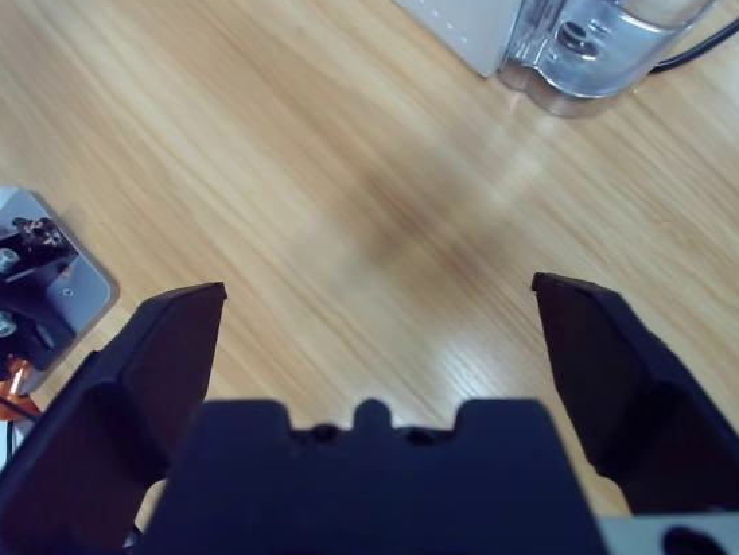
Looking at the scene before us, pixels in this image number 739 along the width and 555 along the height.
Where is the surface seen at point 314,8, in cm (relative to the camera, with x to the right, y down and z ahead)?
(-3.7, -17.9, 27.9)

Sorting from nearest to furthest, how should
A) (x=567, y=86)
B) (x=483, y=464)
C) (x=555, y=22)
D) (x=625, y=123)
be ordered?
(x=483, y=464) → (x=555, y=22) → (x=567, y=86) → (x=625, y=123)

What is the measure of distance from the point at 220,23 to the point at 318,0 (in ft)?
0.23

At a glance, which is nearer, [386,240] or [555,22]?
[555,22]

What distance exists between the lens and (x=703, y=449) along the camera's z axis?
6.1 cm

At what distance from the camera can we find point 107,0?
0.30m

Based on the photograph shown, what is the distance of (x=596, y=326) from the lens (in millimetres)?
88

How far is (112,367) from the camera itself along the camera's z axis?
73mm

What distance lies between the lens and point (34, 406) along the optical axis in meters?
0.29

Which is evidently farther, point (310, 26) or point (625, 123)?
point (310, 26)

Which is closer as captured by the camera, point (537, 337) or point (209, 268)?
point (537, 337)

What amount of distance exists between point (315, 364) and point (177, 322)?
6.93 inches

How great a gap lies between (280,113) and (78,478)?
257mm

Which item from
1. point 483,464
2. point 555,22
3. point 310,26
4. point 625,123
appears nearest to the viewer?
point 483,464

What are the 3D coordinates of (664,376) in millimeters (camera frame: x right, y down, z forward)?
(52, 17, 69)

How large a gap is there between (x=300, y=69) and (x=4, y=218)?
0.24 m

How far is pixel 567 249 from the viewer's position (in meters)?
0.25

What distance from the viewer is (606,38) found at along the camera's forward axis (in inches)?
7.28

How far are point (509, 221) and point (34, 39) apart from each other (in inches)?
14.77

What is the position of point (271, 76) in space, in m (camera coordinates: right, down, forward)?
(-0.066, -0.135, 0.280)

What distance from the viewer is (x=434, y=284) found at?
0.26m

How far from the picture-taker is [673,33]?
178 mm

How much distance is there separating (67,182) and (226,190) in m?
0.12
